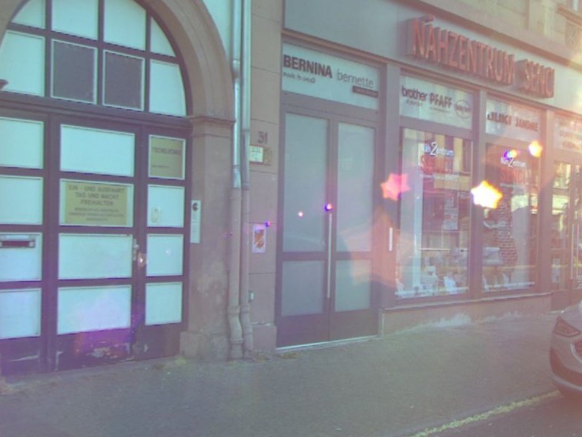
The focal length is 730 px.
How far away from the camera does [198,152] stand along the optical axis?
7670 mm

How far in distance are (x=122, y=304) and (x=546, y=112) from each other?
9608 millimetres

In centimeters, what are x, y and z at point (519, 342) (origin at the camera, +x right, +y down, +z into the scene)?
(294, 156, 999)

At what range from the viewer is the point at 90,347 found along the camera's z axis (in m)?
6.75

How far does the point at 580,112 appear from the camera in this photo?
14603 mm

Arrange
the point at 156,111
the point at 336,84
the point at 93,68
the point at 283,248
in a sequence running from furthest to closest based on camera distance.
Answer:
the point at 336,84 → the point at 283,248 → the point at 156,111 → the point at 93,68

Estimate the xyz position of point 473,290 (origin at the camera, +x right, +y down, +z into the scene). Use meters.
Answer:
(2.79, 1.08, 11.84)

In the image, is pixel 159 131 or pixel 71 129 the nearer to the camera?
pixel 71 129

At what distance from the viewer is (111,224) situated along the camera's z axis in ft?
22.9

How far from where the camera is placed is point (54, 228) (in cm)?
648

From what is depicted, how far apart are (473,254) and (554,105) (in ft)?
11.8

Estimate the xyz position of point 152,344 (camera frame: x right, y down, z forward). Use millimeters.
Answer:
(-1431, 1247, 7371)

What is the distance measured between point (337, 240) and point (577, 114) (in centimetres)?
724

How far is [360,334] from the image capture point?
9558 millimetres

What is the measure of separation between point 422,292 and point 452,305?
741 millimetres

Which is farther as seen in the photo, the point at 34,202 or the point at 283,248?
the point at 283,248

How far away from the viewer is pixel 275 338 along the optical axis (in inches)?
327

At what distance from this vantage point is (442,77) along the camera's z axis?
434 inches

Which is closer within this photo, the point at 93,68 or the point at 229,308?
the point at 93,68

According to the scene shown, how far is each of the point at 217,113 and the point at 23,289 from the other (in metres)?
2.67

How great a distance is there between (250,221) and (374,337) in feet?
8.55

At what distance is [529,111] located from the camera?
13384 mm

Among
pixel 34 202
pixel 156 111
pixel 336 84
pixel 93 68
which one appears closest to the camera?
pixel 34 202
